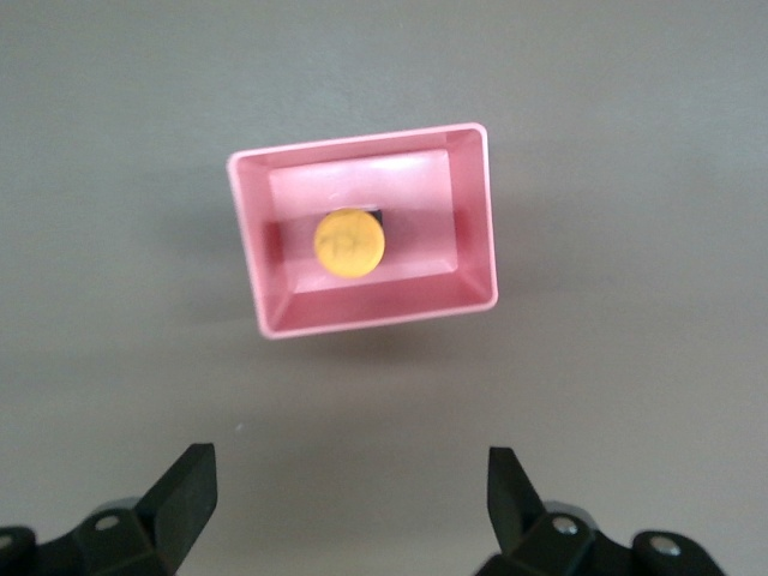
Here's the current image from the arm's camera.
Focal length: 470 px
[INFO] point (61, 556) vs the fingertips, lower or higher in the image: lower
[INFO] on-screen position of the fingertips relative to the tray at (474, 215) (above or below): below
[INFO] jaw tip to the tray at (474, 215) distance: 0.19 meters
